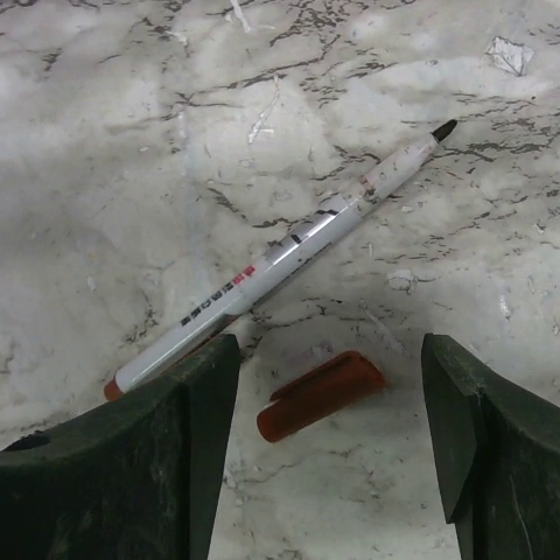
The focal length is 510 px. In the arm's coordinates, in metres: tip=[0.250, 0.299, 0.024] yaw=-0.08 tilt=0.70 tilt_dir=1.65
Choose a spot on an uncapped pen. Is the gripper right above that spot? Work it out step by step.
Uncapped pen: pixel (289, 250)
Where the gripper would land: (336, 336)
Gap right in the image ≈ -0.011 m
Gap up in the image ≈ 0.028 m
Image right, in the arm's axes = (cos(yaw), sin(yaw)) = (cos(-0.08), sin(-0.08)) = (0.997, -0.080)
Image up, in the arm's axes = (-sin(yaw), cos(yaw)) = (0.080, 0.997)
Move = gap right × image right + gap up × image up = -0.011 × (0.997, -0.080) + 0.028 × (0.080, 0.997) = (-0.009, 0.029) m
Target = tip + move = (0.250, 0.299) + (-0.009, 0.029) = (0.241, 0.328) m
Length of the move = √((-0.009)² + 0.029²) = 0.030 m
Lined up (within 0.02 m)? 0.030 ≥ 0.02, so no
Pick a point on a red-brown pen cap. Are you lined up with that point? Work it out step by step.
Red-brown pen cap: pixel (320, 394)
Where the gripper would land: (336, 336)
Gap right in the image ≈ -0.005 m
Gap up in the image ≈ -0.017 m
Image right, in the arm's axes = (cos(yaw), sin(yaw)) = (cos(-0.08), sin(-0.08)) = (0.997, -0.080)
Image up, in the arm's axes = (-sin(yaw), cos(yaw)) = (0.080, 0.997)
Move = gap right × image right + gap up × image up = -0.005 × (0.997, -0.080) + (-0.017) × (0.080, 0.997) = (-0.006, -0.017) m
Target = tip + move = (0.250, 0.299) + (-0.006, -0.017) = (0.244, 0.282) m
Length of the move = √((-0.006)² + (-0.017)²) = 0.018 m
Lined up (within 0.02 m)? 0.018 < 0.02, so yes
